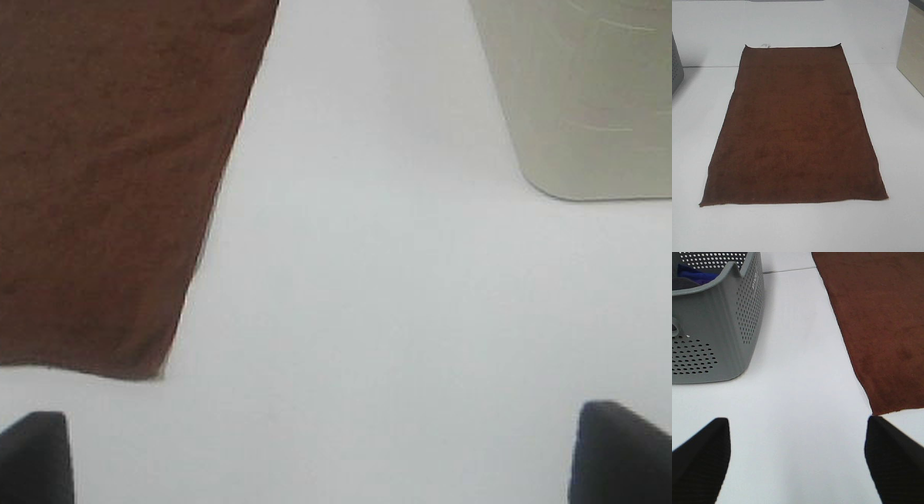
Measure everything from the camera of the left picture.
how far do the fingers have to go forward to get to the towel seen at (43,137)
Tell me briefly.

The approach depth from the fingertips to the towel seen at (43,137) is about 40.7 cm.

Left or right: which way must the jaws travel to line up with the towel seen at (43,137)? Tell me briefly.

The lateral correction needed for the towel seen at (43,137) is to the left.

